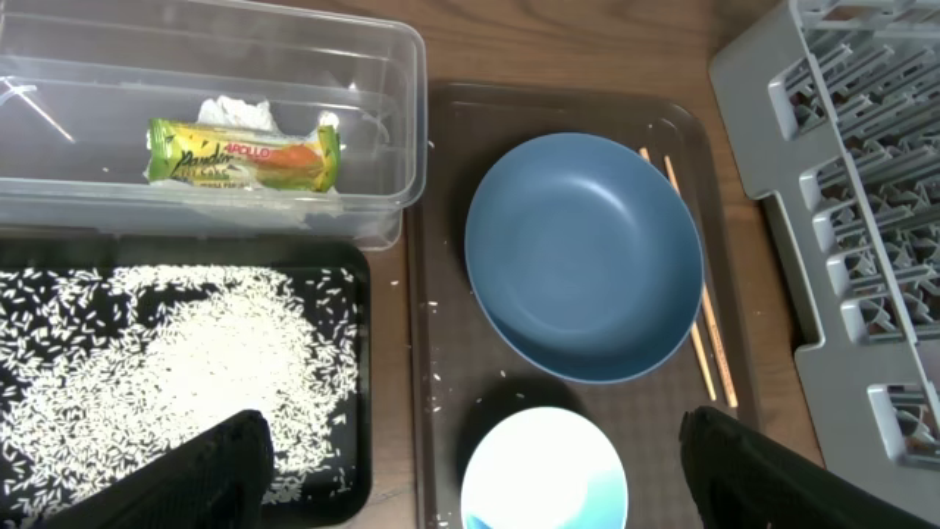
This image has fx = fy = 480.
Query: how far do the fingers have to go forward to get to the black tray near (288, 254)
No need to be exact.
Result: 25 cm
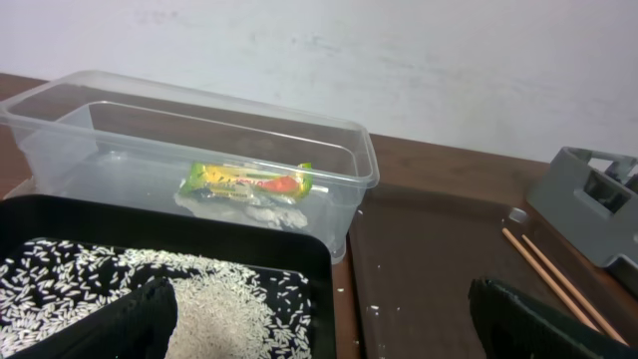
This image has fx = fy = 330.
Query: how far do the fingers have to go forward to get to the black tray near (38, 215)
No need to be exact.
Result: 16 cm
